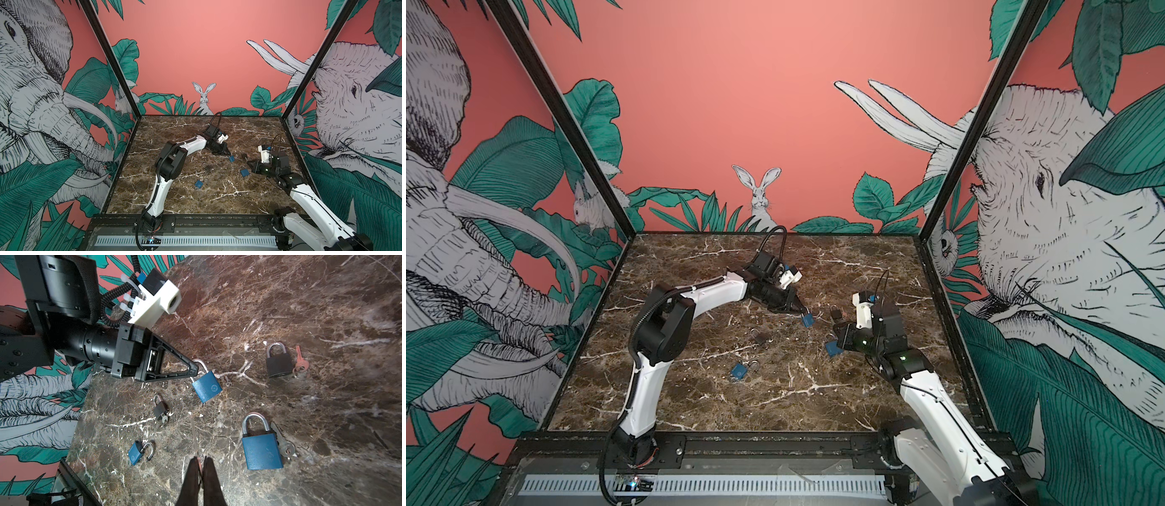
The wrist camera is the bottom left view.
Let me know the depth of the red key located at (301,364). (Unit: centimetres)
19.3 centimetres from the camera.
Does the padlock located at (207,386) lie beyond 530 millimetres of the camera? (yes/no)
no
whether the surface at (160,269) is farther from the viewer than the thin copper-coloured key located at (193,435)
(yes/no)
yes
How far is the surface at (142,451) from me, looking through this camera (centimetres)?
It's roughly 32.6 centimetres from the lens.
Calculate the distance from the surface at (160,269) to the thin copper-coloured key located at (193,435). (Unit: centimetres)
They're about 59.1 centimetres apart.
